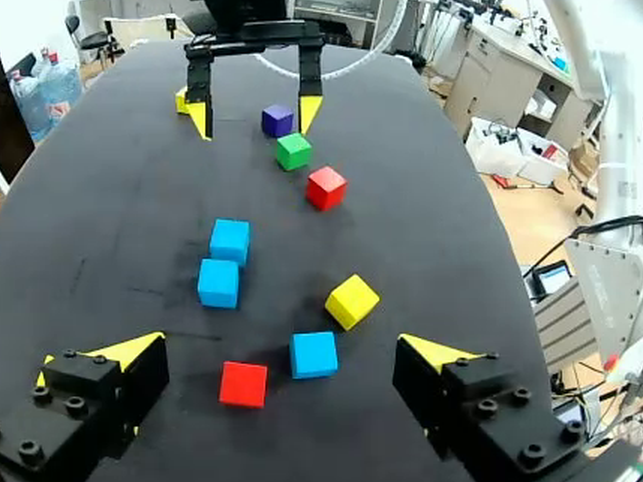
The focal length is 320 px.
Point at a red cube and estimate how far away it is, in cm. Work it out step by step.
Position in the image: (327, 186)
Opposite edges: (314, 203), (338, 174)
Span in the image = sqrt((338 - 314)^2 + (203 - 174)^2) = 38 px
Real span ≈ 4.0 cm
Distance = focal length * real span / span in the image = 320 * 4.0 / 38 = 33.7 cm
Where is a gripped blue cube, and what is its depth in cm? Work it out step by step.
Position in the image: (216, 273)
Opposite edges: (218, 261), (218, 307)
Span in the image = 307 - 261 = 46 px
Real span ≈ 3.9 cm
Distance = focal length * real span / span in the image = 320 * 3.9 / 46 = 27.1 cm
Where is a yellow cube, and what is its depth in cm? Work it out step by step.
Position in the image: (349, 303)
Opposite edges: (334, 318), (368, 284)
Span in the image = sqrt((368 - 334)^2 + (318 - 284)^2) = 48 px
Real span ≈ 4.0 cm
Distance = focal length * real span / span in the image = 320 * 4.0 / 48 = 26.7 cm
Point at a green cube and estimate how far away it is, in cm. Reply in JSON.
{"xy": [293, 156], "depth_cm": 35.8}
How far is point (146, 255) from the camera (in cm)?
29.0
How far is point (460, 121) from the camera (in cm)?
180.3
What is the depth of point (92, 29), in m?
2.305
